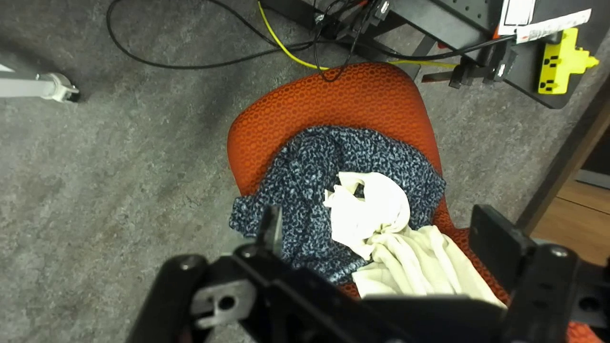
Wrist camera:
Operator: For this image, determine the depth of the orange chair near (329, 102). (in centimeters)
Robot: 81.0 cm
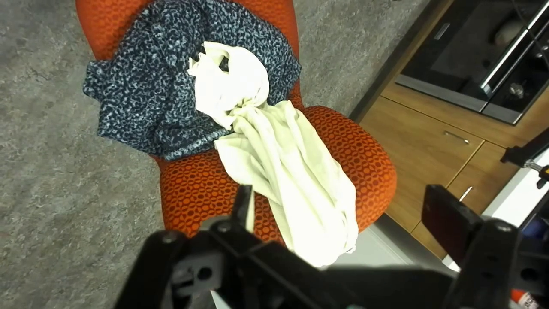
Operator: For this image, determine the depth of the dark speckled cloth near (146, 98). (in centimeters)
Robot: 66.6 cm
